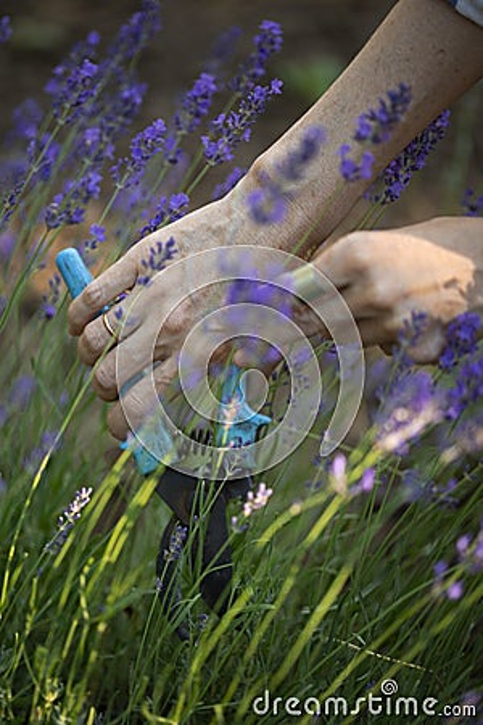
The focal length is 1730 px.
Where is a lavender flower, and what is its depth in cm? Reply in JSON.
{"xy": [374, 132], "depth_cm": 69.6}
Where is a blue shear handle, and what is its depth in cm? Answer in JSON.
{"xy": [74, 289], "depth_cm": 84.2}
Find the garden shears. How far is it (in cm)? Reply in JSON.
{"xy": [185, 484], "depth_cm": 81.1}
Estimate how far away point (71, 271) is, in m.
0.839
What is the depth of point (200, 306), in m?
0.781
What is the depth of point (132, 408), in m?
0.775
